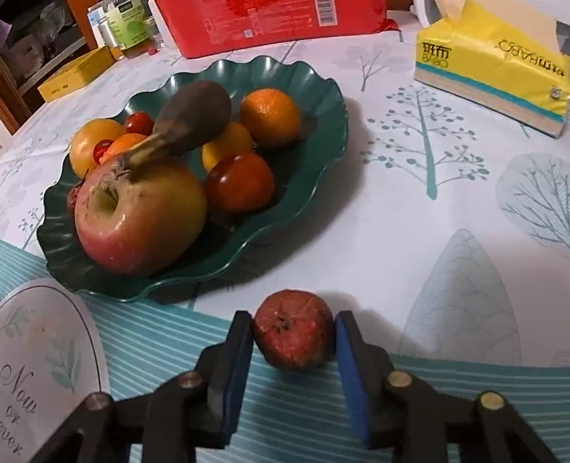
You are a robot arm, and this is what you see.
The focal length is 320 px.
Hey, which is nearer the camera, the spot at pixel column 498, row 333 or the spot at pixel column 321, row 150? That would be the spot at pixel column 498, row 333.
Hey, which is nearer the camera, the spot at pixel column 482, row 219 or the spot at pixel column 553, row 281? That would be the spot at pixel column 553, row 281.
Hey, which is nearer the camera, the spot at pixel column 332, row 331 or the spot at pixel column 196, row 220? That would be the spot at pixel column 332, row 331.
Depth estimate for the spot at pixel column 273, row 392, please. (Unit: centimetres) The depth is 11.8 cm.
What's the length of the vector from the spot at pixel column 332, row 331 to the spot at pixel column 553, row 281 in centimetres? Around 11.8 cm.
Give an estimate of the distance between the spot at pixel column 273, row 392 and the spot at pixel column 321, row 150. (Unit: centimetres) Around 13.0 cm.
what's the real distance the spot at pixel column 196, row 220 to the spot at pixel column 498, row 333
(Unit: centimetres) They're about 14.7 cm apart.
